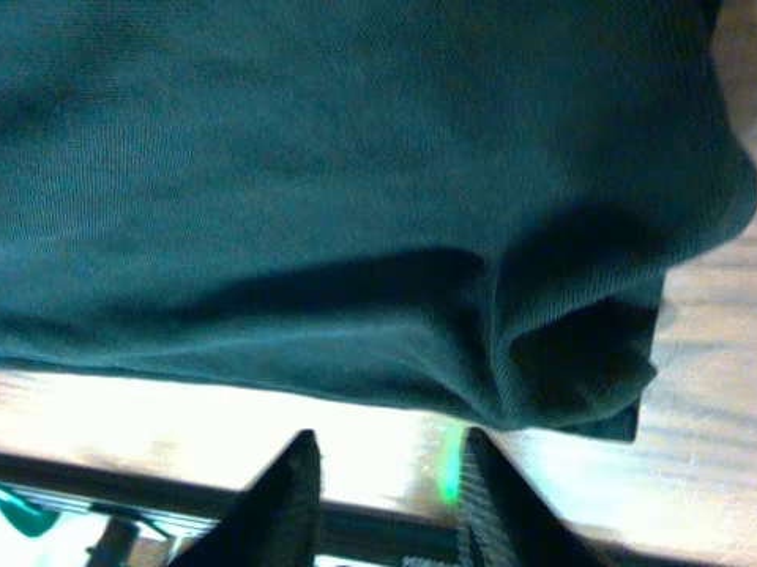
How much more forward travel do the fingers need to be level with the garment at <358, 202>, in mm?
56 millimeters.
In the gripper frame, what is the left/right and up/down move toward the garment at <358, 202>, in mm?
Left by 8 millimeters, up by 35 millimeters.
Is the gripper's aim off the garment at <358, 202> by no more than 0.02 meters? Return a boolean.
False
